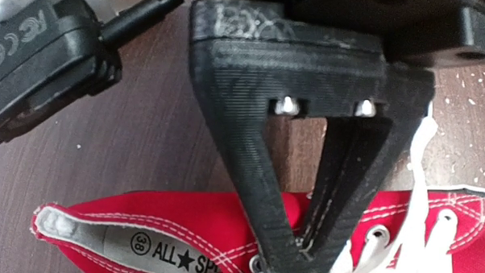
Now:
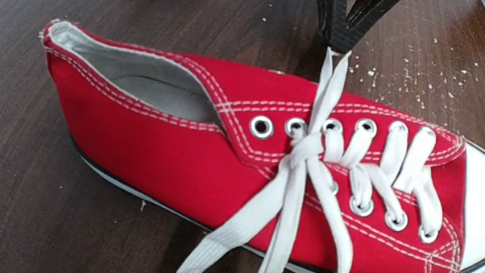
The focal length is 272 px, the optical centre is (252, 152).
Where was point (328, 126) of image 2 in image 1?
hidden
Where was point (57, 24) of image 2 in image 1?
[40, 214]
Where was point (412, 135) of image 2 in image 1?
[429, 229]
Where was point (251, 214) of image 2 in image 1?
out of view
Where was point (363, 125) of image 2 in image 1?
[374, 233]
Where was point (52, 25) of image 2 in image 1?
[36, 217]
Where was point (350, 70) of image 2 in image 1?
hidden
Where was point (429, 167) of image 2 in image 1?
[450, 255]
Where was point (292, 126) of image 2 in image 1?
hidden
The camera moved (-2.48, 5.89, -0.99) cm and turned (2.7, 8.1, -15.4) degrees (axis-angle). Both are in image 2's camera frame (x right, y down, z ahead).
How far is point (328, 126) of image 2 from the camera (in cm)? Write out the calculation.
In image 1: hidden, so can't triangulate
Estimated depth: about 11.1 cm
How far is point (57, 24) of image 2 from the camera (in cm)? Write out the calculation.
In image 1: (40, 214)
Lens distortion: too large to triangulate
Estimated depth: about 8.6 cm
